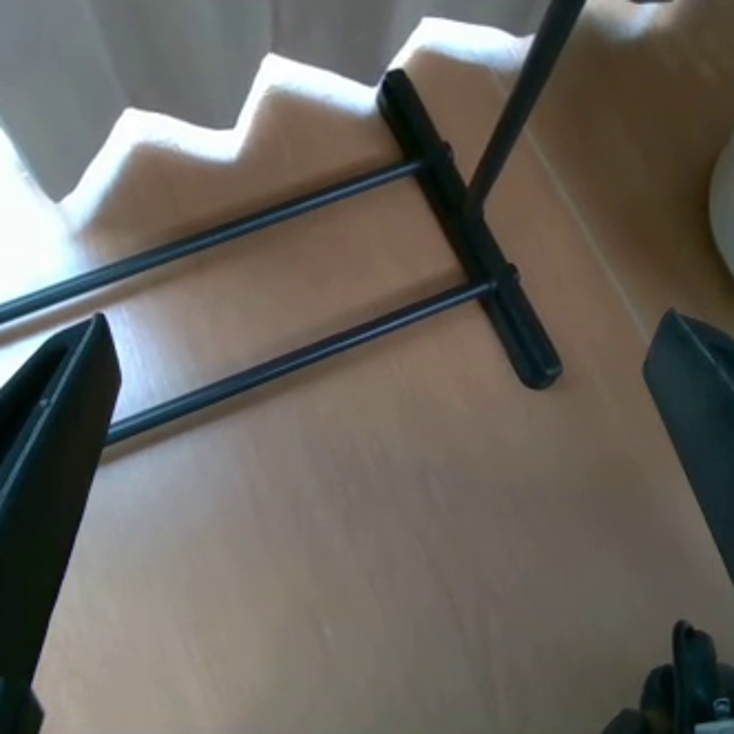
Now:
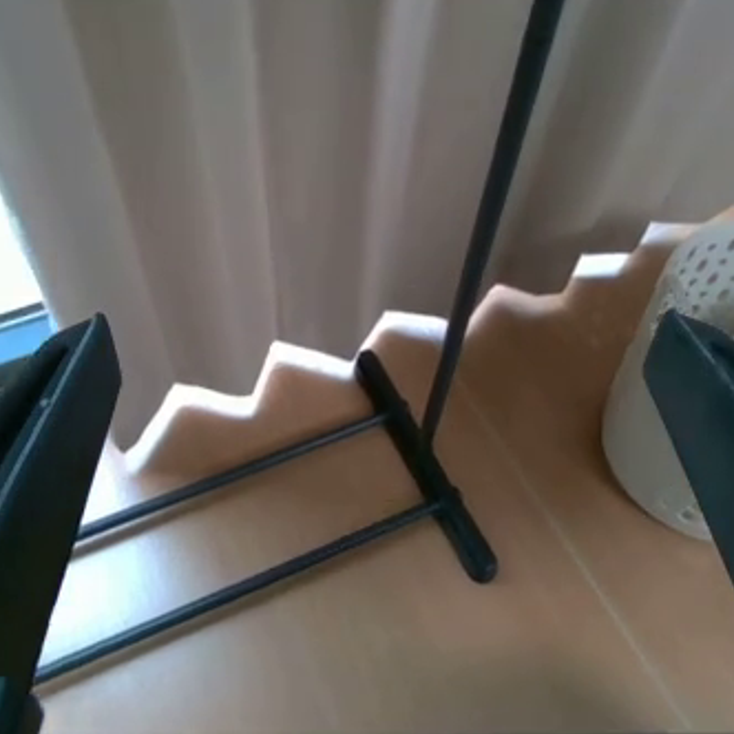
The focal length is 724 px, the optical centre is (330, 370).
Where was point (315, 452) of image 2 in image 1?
[321, 209]
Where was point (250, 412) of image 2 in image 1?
[233, 152]
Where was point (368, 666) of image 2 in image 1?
[386, 488]
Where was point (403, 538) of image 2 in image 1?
[436, 327]
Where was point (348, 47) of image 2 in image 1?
out of view
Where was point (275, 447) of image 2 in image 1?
[267, 202]
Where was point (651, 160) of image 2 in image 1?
out of view
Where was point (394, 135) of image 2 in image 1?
out of view
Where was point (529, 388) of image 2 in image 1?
[613, 130]
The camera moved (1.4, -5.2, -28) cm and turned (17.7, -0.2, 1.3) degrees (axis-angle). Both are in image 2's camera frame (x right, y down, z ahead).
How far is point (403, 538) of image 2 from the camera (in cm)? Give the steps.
Match in image 1: (436, 327)
Lens distortion: small
With the camera's turn undone = (436, 327) rotated by (-17.7, 0.2, -1.3) degrees = (443, 552)
Shift in x = 443 - 403 = 40 px
Pixels from centre = 443 - 330 = 113 px
Depth = (focal length × move right - pixels from centre × move ahead) / shift = (724 × 1.4 - 113 × (-28)) / 40 = (1013.6 - (-3164)) / 40 = 4177.6 / 40 = 104.4 cm
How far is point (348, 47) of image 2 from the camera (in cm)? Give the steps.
Match in image 1: out of view, so can't triangulate
Estimated depth ≈ 75.5 cm
